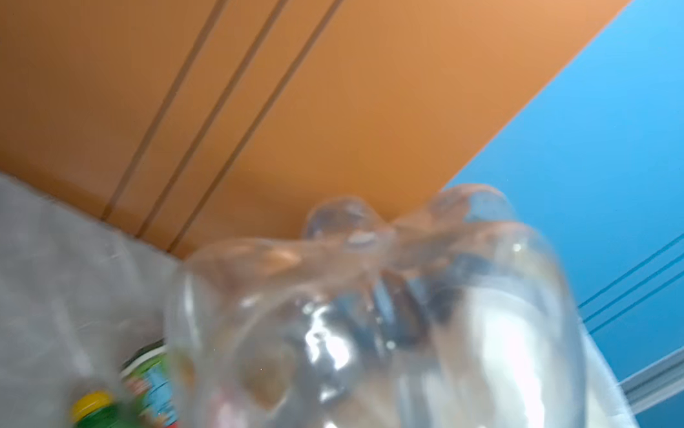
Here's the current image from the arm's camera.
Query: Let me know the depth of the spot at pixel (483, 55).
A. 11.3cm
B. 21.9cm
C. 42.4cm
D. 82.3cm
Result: C. 42.4cm
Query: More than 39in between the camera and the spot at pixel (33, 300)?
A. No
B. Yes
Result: A. No
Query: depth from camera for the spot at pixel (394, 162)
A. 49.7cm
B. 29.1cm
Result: A. 49.7cm
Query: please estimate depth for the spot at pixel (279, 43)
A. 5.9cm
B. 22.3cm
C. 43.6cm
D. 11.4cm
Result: C. 43.6cm
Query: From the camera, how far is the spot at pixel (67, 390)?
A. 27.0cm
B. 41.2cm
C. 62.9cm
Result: B. 41.2cm
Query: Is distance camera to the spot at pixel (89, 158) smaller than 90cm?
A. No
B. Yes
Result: B. Yes
